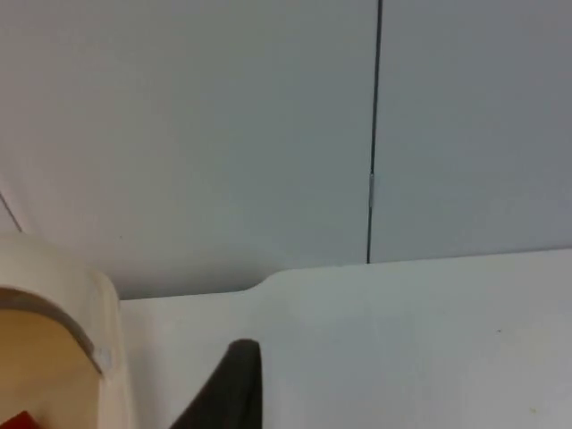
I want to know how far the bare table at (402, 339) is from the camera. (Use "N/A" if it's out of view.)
I'd say 60.9 cm.
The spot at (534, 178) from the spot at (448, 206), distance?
Somewhere around 9.6 cm.
